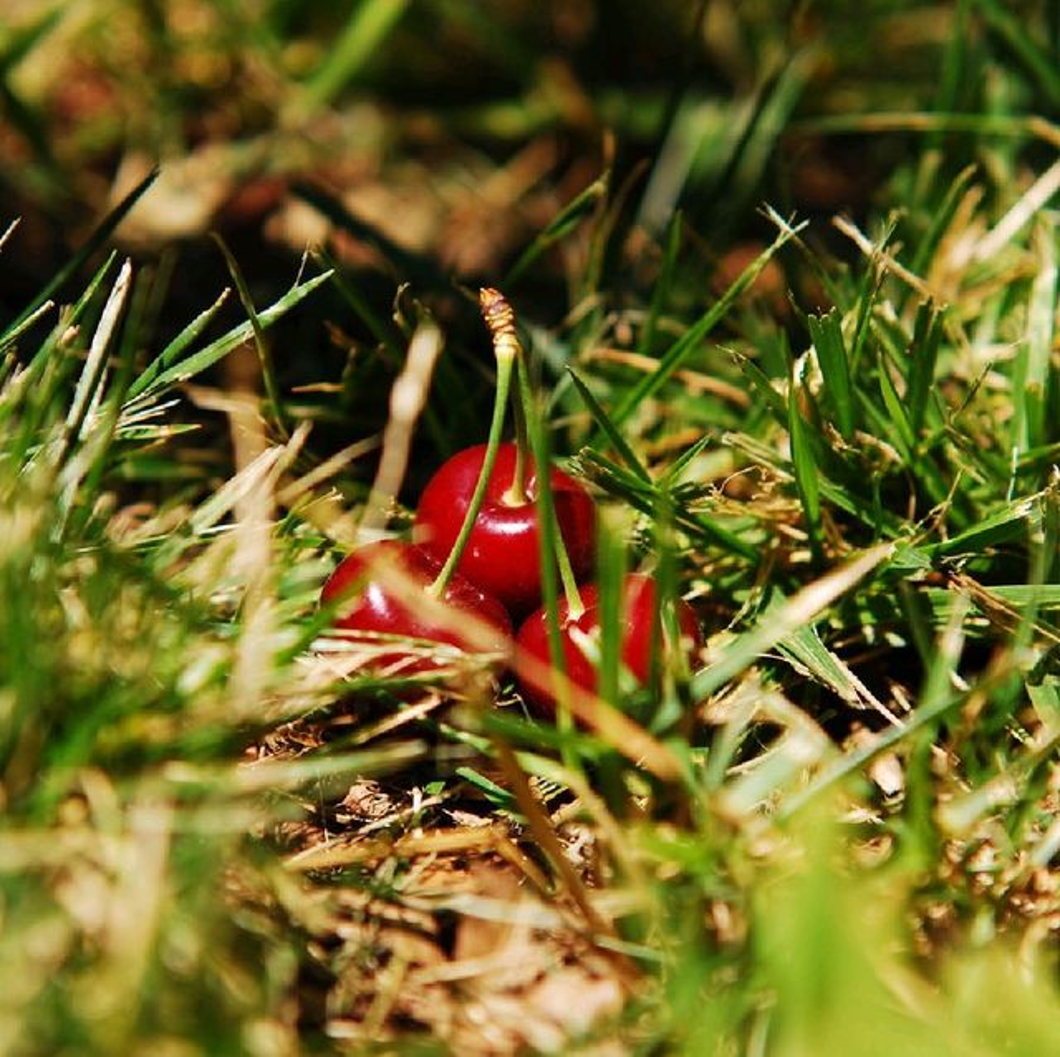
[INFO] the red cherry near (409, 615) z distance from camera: 225 mm.
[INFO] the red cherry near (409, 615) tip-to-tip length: 21 mm.
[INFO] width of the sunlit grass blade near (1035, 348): 4 mm.
